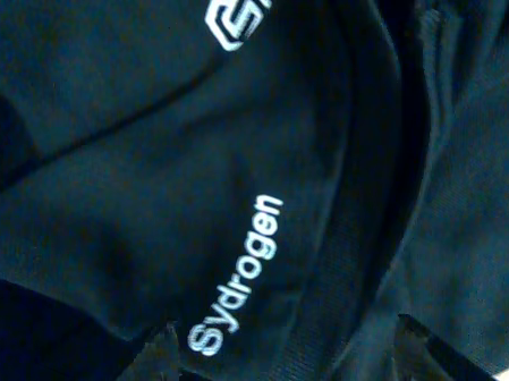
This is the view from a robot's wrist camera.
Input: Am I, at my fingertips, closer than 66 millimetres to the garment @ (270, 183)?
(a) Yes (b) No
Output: a
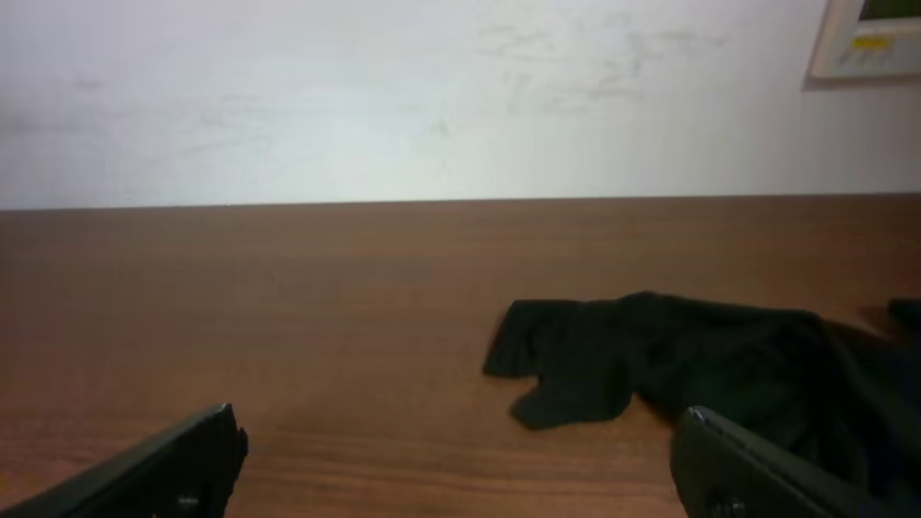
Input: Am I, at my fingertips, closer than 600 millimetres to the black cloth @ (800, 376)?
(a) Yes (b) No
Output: a
